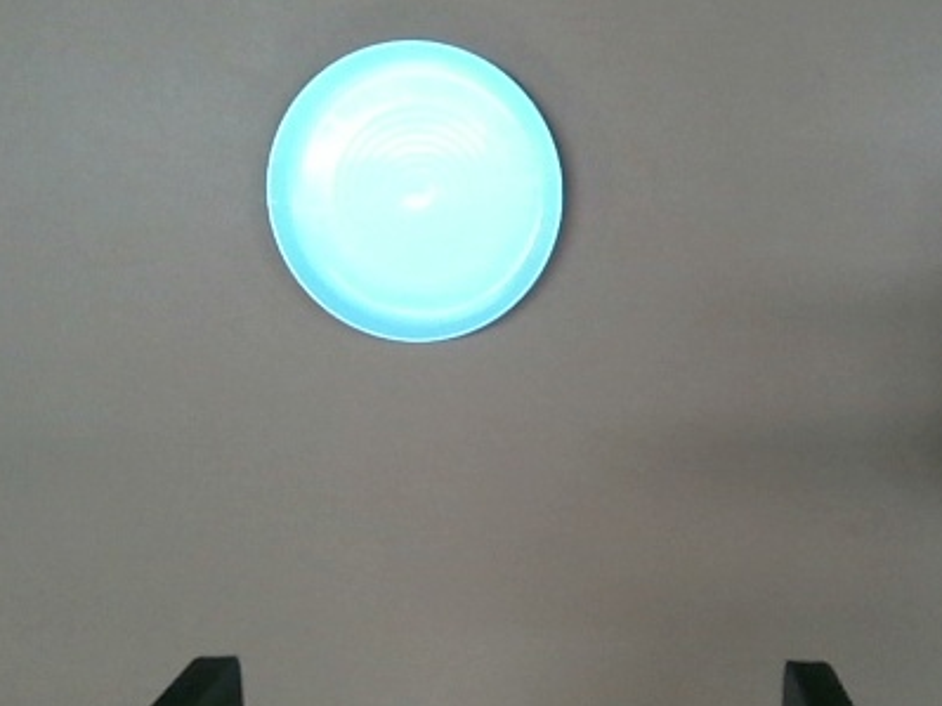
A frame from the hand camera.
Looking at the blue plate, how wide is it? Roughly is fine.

18 cm

